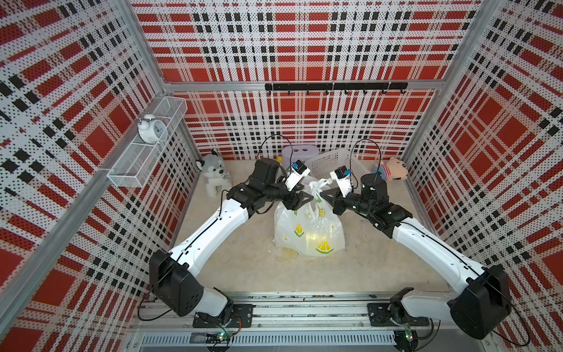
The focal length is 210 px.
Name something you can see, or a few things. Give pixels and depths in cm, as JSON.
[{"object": "white wire mesh shelf", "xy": [171, 110], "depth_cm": 91.8}, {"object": "grey husky plush toy", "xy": [218, 178], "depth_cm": 100.9}]
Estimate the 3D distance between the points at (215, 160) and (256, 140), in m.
0.289
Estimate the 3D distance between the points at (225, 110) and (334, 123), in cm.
54.7
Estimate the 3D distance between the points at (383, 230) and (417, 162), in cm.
76.0
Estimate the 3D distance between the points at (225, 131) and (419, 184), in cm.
106.6
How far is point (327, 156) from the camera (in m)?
1.142
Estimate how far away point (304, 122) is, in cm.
109.9
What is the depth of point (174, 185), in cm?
101.6
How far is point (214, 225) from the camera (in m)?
0.477
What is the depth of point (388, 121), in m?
1.084
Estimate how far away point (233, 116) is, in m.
1.055
